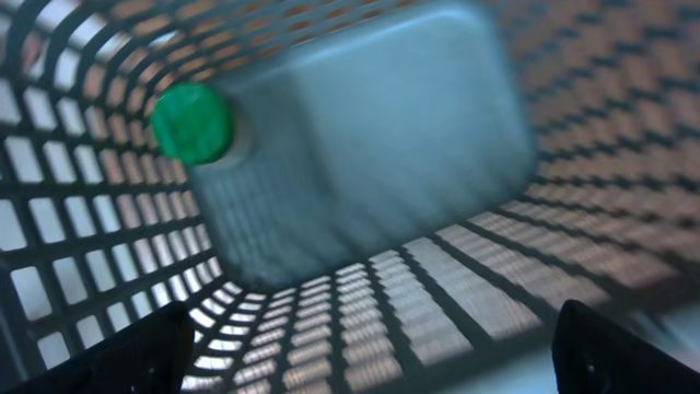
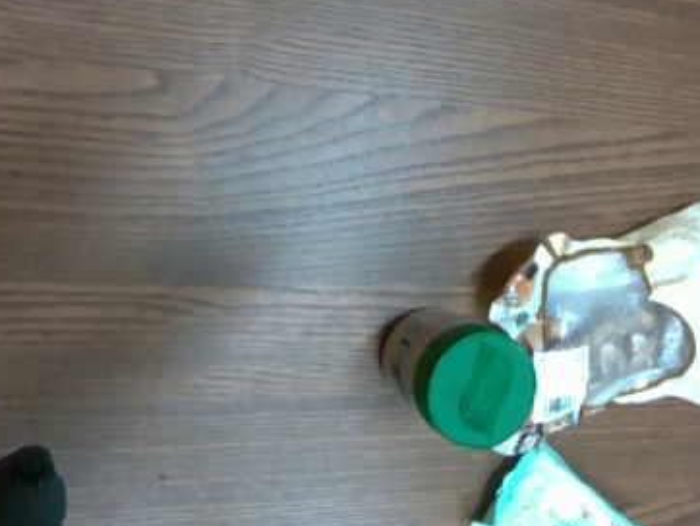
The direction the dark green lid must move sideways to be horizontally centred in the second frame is left.
